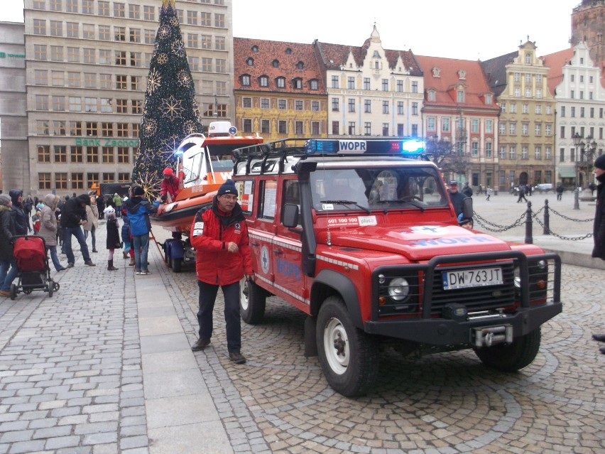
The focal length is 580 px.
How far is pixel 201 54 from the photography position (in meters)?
67.7

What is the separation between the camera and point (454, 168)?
208 feet

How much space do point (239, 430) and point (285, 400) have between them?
75cm

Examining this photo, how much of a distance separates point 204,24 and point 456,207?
6315cm

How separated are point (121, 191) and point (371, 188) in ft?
164

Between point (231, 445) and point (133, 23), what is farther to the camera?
point (133, 23)

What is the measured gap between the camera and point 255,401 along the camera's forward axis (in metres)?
5.10

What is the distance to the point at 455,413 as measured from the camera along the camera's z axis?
4.77m

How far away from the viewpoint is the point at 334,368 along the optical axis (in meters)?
5.28

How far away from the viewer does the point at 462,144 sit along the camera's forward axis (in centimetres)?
7131

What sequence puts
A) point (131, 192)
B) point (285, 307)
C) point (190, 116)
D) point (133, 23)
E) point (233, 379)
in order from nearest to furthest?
point (233, 379) < point (285, 307) < point (131, 192) < point (190, 116) < point (133, 23)

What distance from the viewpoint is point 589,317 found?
787 centimetres

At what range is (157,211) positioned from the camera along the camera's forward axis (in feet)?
46.4

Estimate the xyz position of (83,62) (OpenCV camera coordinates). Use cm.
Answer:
(-2420, -1812, 6400)

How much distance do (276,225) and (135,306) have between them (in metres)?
3.84

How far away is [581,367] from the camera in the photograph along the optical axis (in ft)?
19.2

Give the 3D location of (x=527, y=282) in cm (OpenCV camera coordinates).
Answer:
(190, 47, 490)

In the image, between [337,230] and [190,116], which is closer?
[337,230]

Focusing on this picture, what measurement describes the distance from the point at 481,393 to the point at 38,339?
540cm

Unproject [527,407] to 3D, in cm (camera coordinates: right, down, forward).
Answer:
(189, 151, 485)

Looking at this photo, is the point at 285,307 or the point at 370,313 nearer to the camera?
the point at 370,313

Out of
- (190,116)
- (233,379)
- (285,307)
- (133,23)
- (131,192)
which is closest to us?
(233,379)

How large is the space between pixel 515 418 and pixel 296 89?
230 feet
